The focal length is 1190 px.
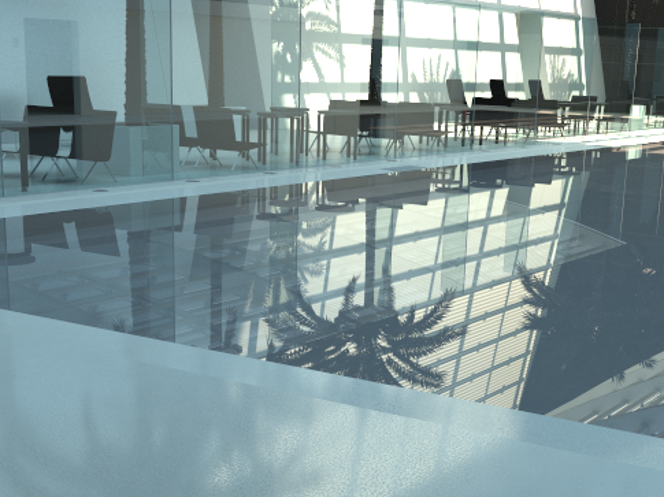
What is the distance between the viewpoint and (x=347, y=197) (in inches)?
592

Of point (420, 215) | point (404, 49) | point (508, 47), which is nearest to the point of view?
point (420, 215)

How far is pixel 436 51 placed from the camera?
2139cm

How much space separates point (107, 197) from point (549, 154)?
38.5 ft

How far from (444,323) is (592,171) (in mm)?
12596

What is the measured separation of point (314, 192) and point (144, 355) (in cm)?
890

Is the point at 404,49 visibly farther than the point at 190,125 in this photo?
Yes

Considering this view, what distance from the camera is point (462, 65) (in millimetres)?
22243

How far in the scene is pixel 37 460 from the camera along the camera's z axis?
16.0ft

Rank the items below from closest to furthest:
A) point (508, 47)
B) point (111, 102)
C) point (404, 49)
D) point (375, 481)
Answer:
point (375, 481) → point (111, 102) → point (404, 49) → point (508, 47)

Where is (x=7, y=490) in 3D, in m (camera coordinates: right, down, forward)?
(-1.24, 0.92, 4.52)

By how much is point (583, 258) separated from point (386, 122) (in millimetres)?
9743

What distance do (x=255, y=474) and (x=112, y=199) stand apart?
9.63 meters

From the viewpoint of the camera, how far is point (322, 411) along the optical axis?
5677 mm

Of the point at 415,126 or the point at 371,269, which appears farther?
the point at 415,126

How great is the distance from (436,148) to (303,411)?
53.9 ft

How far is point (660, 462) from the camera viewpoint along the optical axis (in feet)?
16.8

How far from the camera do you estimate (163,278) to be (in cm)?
925

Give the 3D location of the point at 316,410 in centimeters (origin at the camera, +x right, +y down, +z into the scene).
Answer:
(-7, 78, 570)

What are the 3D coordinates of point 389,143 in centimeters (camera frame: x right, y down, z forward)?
(97, -174, 2040)

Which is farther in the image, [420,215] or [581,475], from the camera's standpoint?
[420,215]

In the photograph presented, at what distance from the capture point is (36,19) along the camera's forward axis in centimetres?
1379

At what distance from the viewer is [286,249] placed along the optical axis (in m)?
10.8
